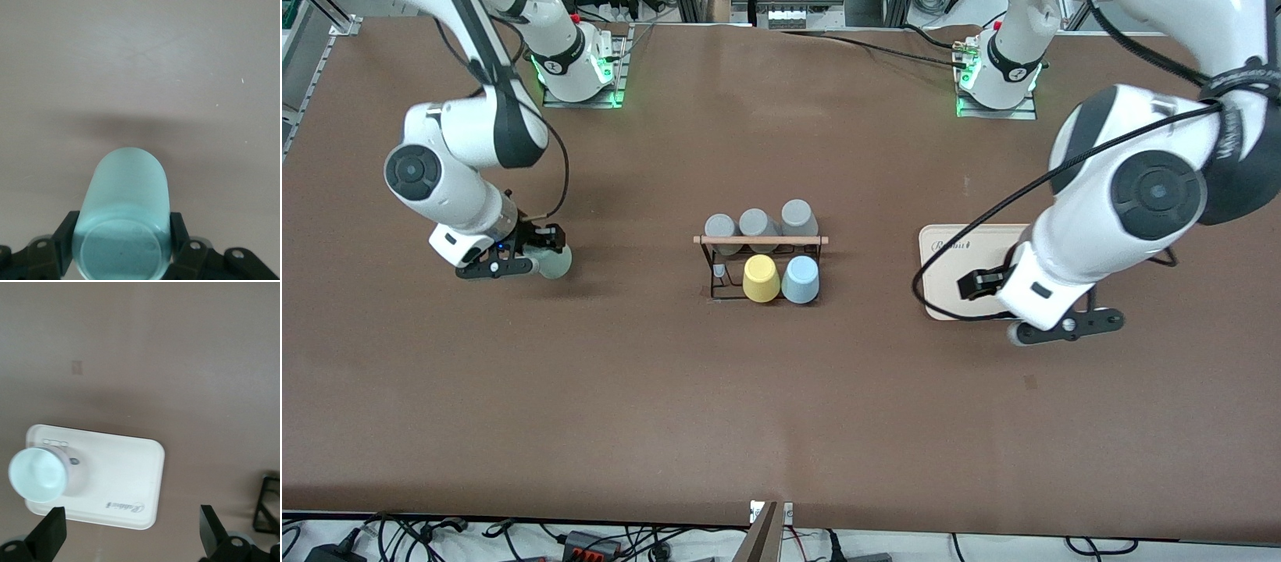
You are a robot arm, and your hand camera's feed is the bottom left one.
Query: what sideways move puts the gripper in line with the white bowl at (38, 475)? Roughly is fine. Don't use digits.
Result: left by twenty-four centimetres
Query: Looking down the gripper's axis, how far ahead of the tips is the white bowl at (38, 475)? Roughly is fine. Don't use digits.
Result: thirty-four centimetres
